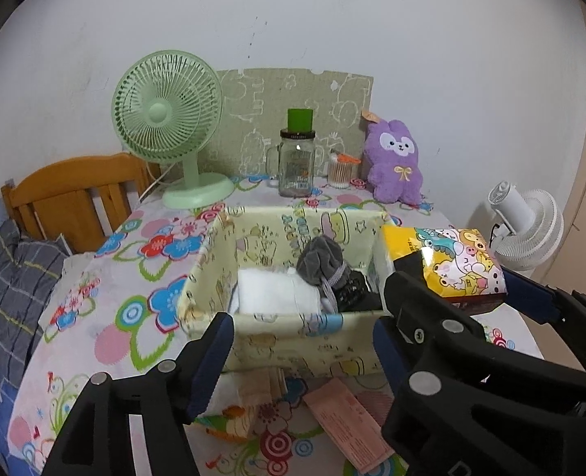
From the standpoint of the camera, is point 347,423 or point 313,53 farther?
point 313,53

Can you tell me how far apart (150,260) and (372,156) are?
0.505m

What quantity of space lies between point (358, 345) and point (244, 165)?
57.3 centimetres

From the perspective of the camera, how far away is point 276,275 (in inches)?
9.67

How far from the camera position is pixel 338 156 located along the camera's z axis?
554 millimetres

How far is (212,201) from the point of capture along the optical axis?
516 mm

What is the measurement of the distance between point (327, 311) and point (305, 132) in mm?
370

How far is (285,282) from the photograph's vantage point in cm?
24.2

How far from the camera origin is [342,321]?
0.510ft

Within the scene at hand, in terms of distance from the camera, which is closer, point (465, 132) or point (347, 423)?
point (347, 423)

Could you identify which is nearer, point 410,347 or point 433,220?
point 410,347

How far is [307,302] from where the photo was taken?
0.240 metres

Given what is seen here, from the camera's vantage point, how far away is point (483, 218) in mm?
734

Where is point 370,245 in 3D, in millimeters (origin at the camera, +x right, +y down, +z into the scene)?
(96, 9, 302)

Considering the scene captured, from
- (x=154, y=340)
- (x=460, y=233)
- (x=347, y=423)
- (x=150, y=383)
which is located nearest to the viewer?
(x=150, y=383)

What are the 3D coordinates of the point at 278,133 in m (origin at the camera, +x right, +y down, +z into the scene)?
(-0.039, -0.267, 0.602)

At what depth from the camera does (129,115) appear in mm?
337

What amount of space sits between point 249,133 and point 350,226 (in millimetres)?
440

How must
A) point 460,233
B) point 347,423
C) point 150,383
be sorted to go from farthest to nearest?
1. point 347,423
2. point 460,233
3. point 150,383

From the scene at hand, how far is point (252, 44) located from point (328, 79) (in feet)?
0.680

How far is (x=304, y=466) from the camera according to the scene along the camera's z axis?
14.0 centimetres

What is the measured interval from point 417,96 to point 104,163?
897 millimetres

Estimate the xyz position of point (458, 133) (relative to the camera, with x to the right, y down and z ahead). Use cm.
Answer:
(48.3, -31.7, 58.0)
